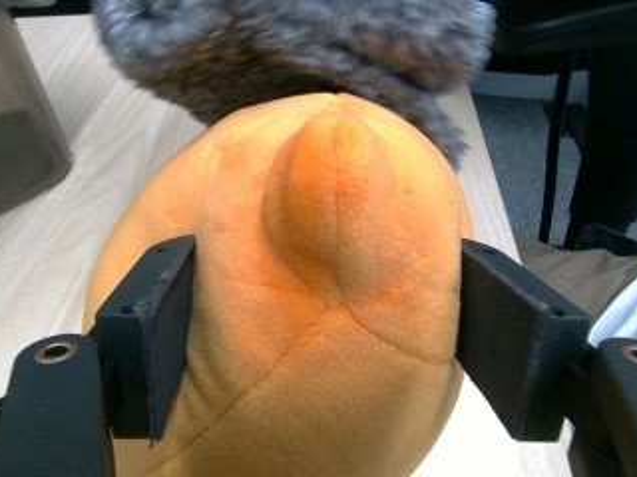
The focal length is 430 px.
Operator: Tell me the distance between the camera and the grey fur at (297,46).
[A] 118 mm
[B] 680 mm
[C] 212 mm
[D] 380 mm
Robot: [A]
Operator: Camera-wise, point (393,84) or the rounded orange plush at (307,289), which is closer?
[A] point (393,84)
[B] the rounded orange plush at (307,289)
Robot: [B]
Operator: How far does point (10,283) lie from the point of view of this shot?
[A] 455 mm
[B] 216 mm
[C] 960 mm
[D] 102 mm
Robot: [B]
Operator: Could you estimate how far point (397,456) is from the camera?
[A] 86 mm
[B] 185 mm
Robot: [A]
Operator: Along the viewing direction, how far away is point (478,380)?
[A] 86 mm
[B] 18 mm
[C] 31 mm
[D] 51 mm
Robot: [A]
Operator: Point (38,322) — depth?
[A] 79 mm
[B] 200 mm
[C] 126 mm
Robot: [B]
Operator: Give the depth of point (347,366) relative to the camera.
[A] 81 mm
[B] 53 mm
Robot: [A]
Operator: At what distance from the camera does point (430,364) appear?
[A] 139 mm
[B] 84 mm
[C] 230 mm
Robot: [B]
